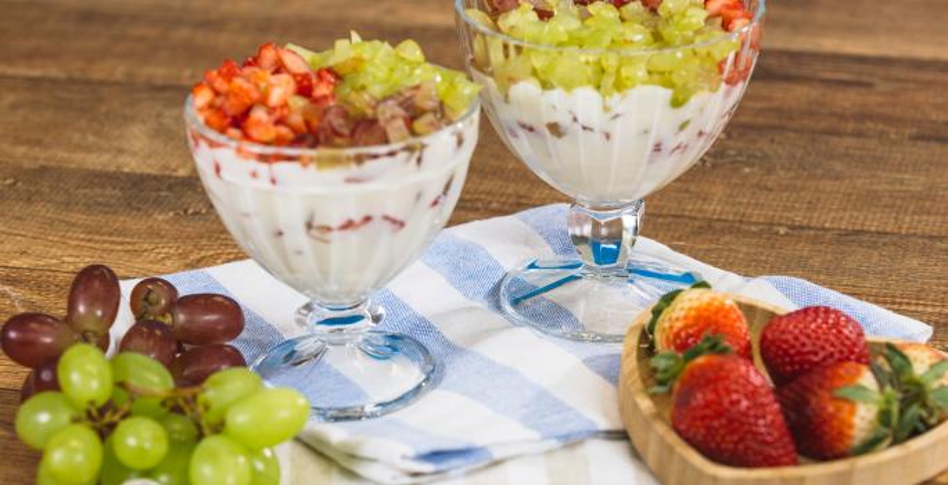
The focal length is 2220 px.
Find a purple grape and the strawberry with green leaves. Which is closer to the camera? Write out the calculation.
Purple grape: pixel (93, 302), depth ≈ 74.1 cm
Strawberry with green leaves: pixel (724, 406), depth ≈ 66.9 cm
Compare the depths: 66.9 < 74.1
Closer: strawberry with green leaves
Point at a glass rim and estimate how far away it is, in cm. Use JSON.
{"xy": [315, 151], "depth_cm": 68.7}
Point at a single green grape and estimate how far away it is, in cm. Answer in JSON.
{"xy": [266, 417], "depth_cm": 66.9}
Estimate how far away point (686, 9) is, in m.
0.780
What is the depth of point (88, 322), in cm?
74.0
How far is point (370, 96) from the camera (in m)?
0.715
